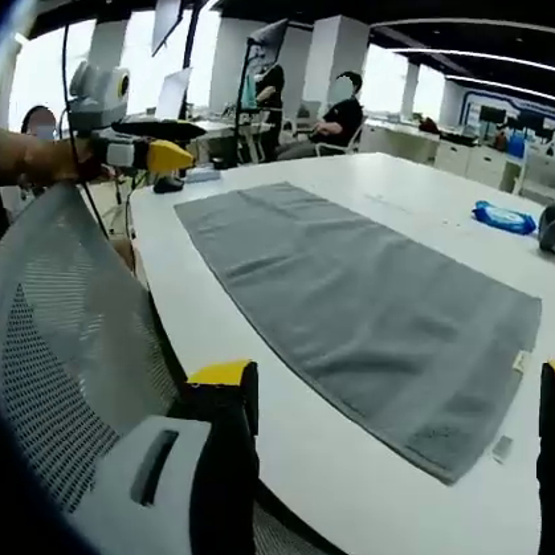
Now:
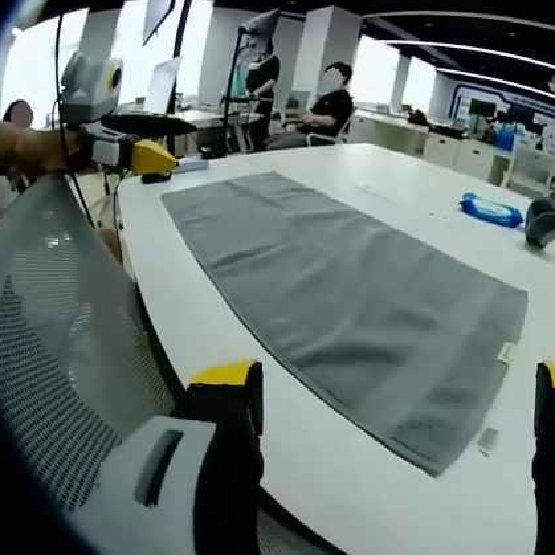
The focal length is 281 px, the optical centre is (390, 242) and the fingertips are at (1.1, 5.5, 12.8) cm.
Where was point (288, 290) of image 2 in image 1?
[303, 300]
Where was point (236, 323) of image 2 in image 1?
[251, 333]
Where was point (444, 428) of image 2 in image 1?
[459, 437]
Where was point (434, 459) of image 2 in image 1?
[449, 468]
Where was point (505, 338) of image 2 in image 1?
[520, 346]
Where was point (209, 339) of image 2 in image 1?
[223, 348]
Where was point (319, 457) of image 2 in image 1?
[333, 465]
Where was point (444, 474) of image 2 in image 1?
[458, 483]
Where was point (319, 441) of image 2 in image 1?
[334, 450]
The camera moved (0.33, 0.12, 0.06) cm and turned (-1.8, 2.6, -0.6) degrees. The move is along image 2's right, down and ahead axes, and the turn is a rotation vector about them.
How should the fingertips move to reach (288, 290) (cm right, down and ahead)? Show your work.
Same point in image 1: (303, 300)
Lens distortion: small
With the camera's turn undone = (303, 300) rotated by (1.8, -2.6, 0.6) degrees = (289, 291)
Disparity in x = 289 - 288 = 1 px, too small to triangulate
Estimated depth: about 33.2 cm
Right of the camera: about -12.9 cm
Down from the camera: about 6.0 cm
Offset = (right, down, depth) - fingertips = (-12.9, 6.0, 33.2) - (1.1, 5.5, 12.8) = (-14.0, 0.5, 20.4) cm
Between the fingers? no
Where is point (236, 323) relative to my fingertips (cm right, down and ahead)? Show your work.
Same point in image 1: (251, 333)
Lens distortion: too large to triangulate
Estimated depth: about 26.7 cm
Right of the camera: about -17.1 cm
Down from the camera: about 9.0 cm
Offset = (right, down, depth) - fingertips = (-17.1, 9.0, 26.7) - (1.1, 5.5, 12.8) = (-18.2, 3.5, 13.9) cm
Between the fingers? no
